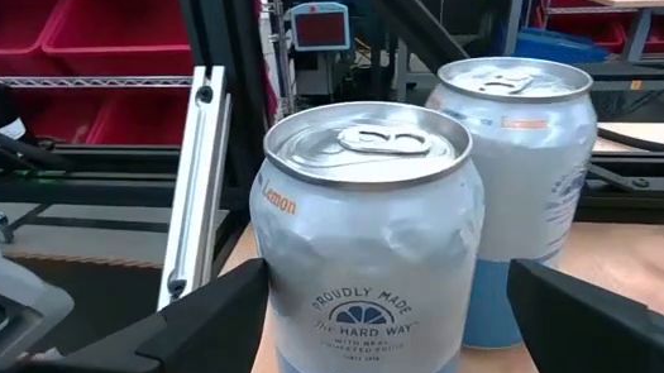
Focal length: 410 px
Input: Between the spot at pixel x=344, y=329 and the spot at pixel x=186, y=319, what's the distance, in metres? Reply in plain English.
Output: A straight line from the spot at pixel x=344, y=329 to the spot at pixel x=186, y=319 would be 0.041 m long.
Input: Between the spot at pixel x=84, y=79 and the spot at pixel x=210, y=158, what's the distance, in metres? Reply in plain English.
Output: A straight line from the spot at pixel x=84, y=79 to the spot at pixel x=210, y=158 would be 1.224 m long.
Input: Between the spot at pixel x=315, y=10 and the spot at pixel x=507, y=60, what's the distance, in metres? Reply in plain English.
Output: A straight line from the spot at pixel x=315, y=10 to the spot at pixel x=507, y=60 would be 1.929 m long.
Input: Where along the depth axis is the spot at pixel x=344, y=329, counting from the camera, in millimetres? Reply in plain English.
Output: The depth of the spot at pixel x=344, y=329 is 98 mm.
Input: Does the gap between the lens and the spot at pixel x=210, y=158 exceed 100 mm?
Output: yes
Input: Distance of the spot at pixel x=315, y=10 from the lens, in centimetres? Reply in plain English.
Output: In this image, the depth of the spot at pixel x=315, y=10 is roughly 194.0 cm.
